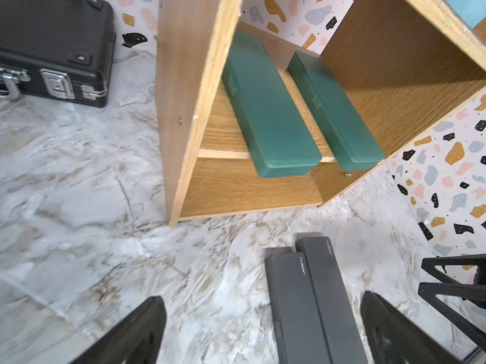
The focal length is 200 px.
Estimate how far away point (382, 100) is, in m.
0.333
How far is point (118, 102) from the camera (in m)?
0.363
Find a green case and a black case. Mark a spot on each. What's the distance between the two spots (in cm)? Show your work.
Green case: pixel (357, 150), depth ≈ 25.4 cm
Black case: pixel (43, 42), depth ≈ 28.3 cm
Gap across the image ≈ 44.5 cm
Depth gap = 28.3 - 25.4 = 2.9 cm
Total distance = √(gap across the image² + depth gap²) = √(44.5² + 2.9²) = 44.6 cm
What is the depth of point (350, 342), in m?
0.318
